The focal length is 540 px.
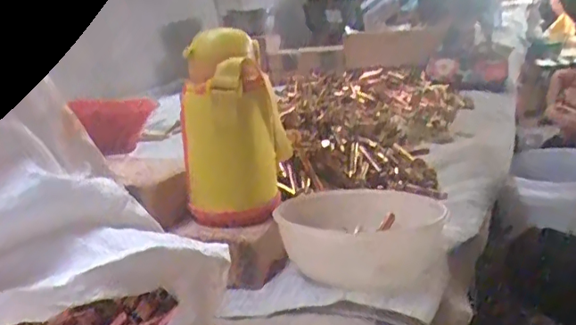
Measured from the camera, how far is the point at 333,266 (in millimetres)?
468

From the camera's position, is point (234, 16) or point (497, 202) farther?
point (234, 16)

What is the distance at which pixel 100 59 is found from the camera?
110.8 centimetres

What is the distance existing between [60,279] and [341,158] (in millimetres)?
394

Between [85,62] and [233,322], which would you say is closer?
[233,322]

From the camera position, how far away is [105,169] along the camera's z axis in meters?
0.488

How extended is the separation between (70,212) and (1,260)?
5.8 cm

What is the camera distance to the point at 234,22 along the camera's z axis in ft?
4.139

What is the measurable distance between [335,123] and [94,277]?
1.488ft

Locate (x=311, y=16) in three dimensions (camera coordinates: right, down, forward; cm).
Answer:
(7.9, -48.5, 181.4)

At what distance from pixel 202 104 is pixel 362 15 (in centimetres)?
115.5

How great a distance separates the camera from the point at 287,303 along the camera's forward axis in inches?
18.35

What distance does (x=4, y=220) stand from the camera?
0.397 metres

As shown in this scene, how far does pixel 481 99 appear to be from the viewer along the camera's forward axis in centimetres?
93.3

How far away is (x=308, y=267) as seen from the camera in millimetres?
476

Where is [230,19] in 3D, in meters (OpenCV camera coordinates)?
(-0.134, -0.335, 1.274)

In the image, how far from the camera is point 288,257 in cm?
48.0

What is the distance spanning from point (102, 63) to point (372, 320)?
882 millimetres

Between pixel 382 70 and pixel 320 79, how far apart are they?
167 millimetres

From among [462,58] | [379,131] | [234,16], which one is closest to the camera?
[379,131]

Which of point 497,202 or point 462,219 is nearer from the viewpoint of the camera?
point 462,219

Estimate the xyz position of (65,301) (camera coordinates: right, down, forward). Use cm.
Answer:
(-13.1, 8.2, 32.2)

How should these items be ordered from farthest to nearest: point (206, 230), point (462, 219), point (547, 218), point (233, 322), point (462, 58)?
point (462, 58)
point (547, 218)
point (462, 219)
point (206, 230)
point (233, 322)
